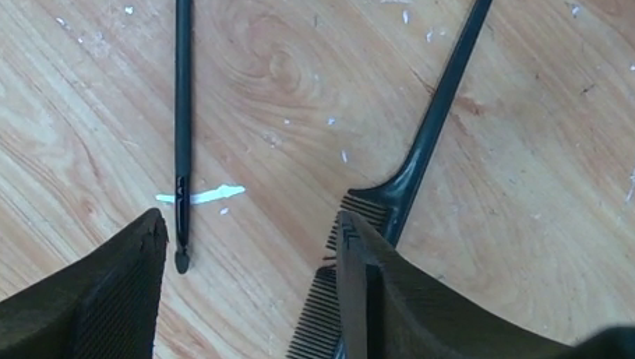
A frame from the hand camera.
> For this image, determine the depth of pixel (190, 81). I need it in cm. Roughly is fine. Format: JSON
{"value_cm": 22}
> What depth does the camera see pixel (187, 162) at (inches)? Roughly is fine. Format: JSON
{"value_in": 9}
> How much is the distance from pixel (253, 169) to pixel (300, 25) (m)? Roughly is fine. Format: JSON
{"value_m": 0.06}
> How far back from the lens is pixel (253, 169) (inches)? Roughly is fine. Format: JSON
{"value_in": 9}
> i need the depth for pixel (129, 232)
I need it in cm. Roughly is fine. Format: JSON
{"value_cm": 12}
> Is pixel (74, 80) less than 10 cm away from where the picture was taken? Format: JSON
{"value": false}
